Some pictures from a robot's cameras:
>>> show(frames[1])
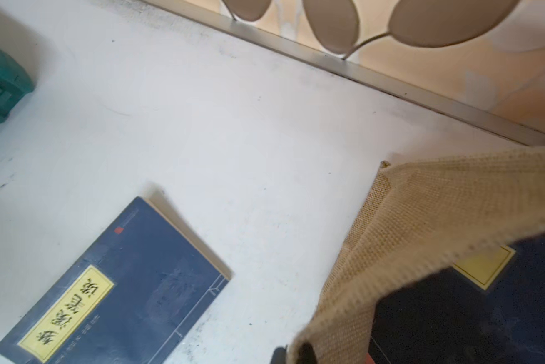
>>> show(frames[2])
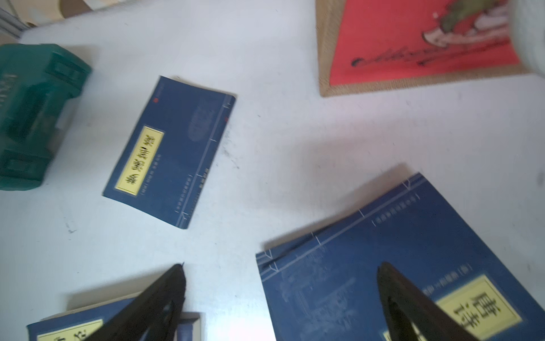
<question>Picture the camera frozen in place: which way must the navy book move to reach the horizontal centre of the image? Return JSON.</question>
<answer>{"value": "left"}</answer>
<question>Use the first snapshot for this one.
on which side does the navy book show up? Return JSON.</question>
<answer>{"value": "left"}</answer>
